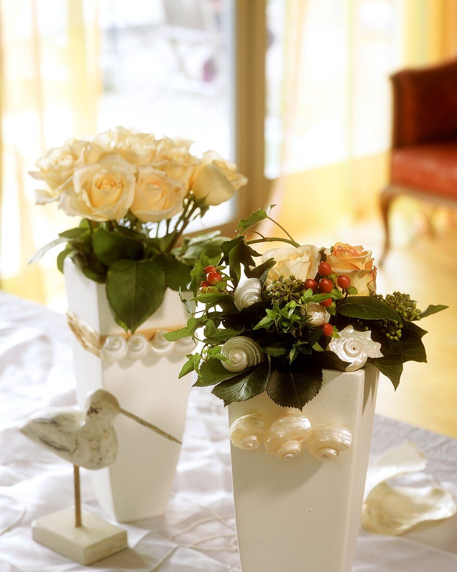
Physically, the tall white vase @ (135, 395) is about 26.2 cm in length.
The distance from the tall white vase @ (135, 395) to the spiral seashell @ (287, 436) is 25.8 cm.
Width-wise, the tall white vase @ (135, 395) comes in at 10.6 cm.
